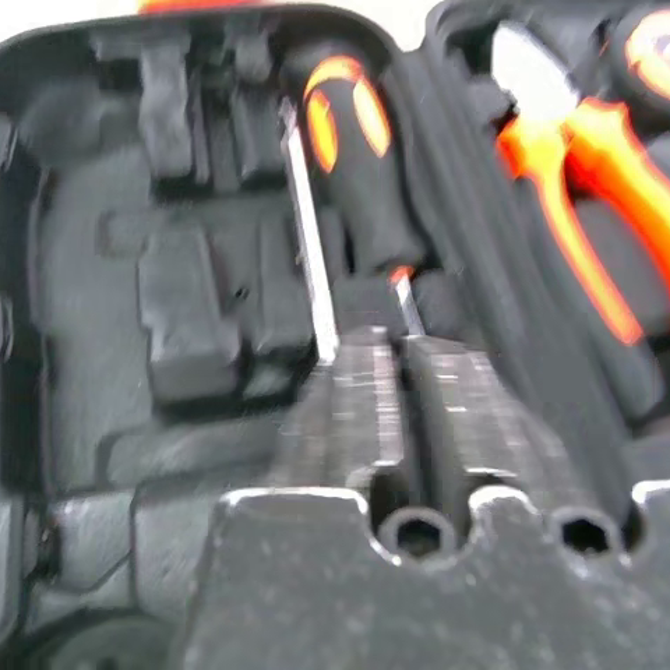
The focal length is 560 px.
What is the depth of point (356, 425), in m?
0.07
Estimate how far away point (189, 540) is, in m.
0.12
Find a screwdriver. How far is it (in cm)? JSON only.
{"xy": [346, 122], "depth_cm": 17.1}
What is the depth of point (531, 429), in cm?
7.1
